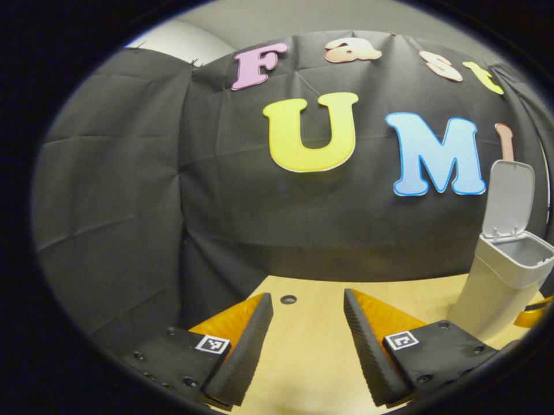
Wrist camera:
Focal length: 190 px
Identify whichever of pixel [385, 89] and pixel [202, 271] lies farther from the camera. Reply in plain English. The more distant is pixel [202, 271].
camera to pixel [396, 114] distance pls
(in inches) Reply in plain English. About 17.6 inches from the camera.
distance from camera to pixel [381, 83]? (in inches) Reply in plain English. Somewhere near 17.2 inches.
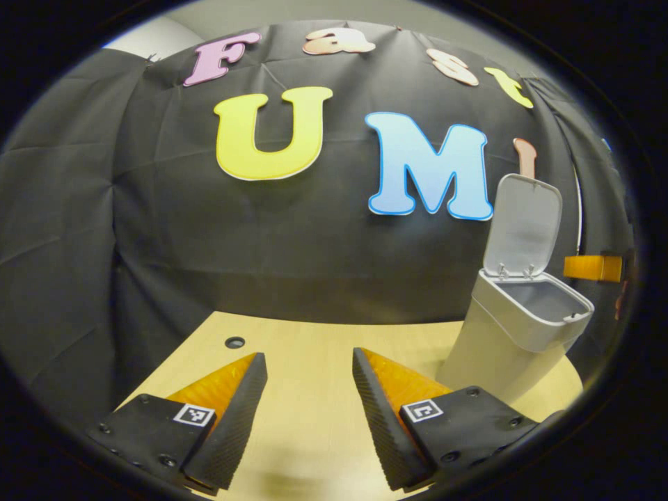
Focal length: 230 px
Identify whichever of pixel [415, 358] and pixel [316, 304] lies farther from the camera. Reply in plain English. The more distant is pixel [316, 304].
camera to pixel [133, 332] distance pls
(in inches) Reply in plain English. About 25.2 inches from the camera.
distance from camera to pixel [399, 129]? (in inches) Reply in plain English. Somewhere near 19.5 inches.
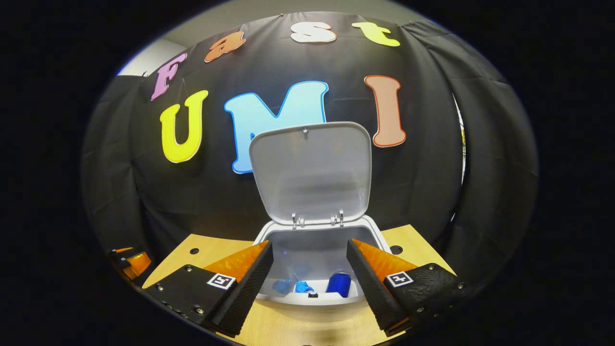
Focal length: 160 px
Identify whichever of pixel [326, 254] and pixel [233, 99] lies farther from the camera. Reply in plain English. The more distant is pixel [233, 99].
camera to pixel [328, 241] distance pls
(in inches) Reply in plain English. About 10.9 inches from the camera.
distance from camera to pixel [384, 154]? (in inches) Reply in plain English. Somewhere near 18.7 inches.
